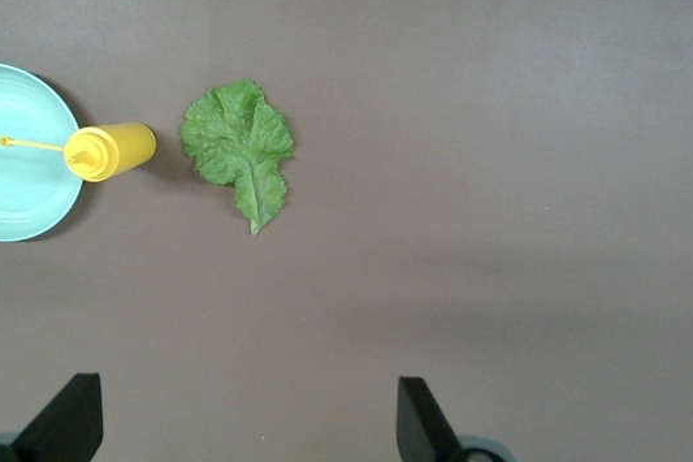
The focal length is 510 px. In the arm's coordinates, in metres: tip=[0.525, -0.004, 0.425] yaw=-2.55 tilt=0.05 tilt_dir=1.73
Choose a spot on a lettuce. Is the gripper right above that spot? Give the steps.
Lettuce: pixel (239, 149)
Spot straight below the gripper: (282, 199)
Offset right in the image: about -0.046 m
Offset up in the image: about 0.059 m
Image right, in the arm's axes = (cos(yaw), sin(yaw)) = (cos(-2.55), sin(-2.55)) = (-0.830, -0.558)
Image up, in the arm's axes = (-sin(yaw), cos(yaw)) = (0.558, -0.830)
Move = offset right * image right + offset up * image up = -0.046 * (-0.830, -0.558) + 0.059 * (0.558, -0.830) = (0.071, -0.023) m
Goal = tip + move = (0.525, -0.004) + (0.071, -0.023) = (0.596, -0.027) m
Distance to move = sqrt(0.071^2 + (-0.023)^2) = 0.075 m
Lined up (within 0.02 m)? 0.075 >= 0.02, so no
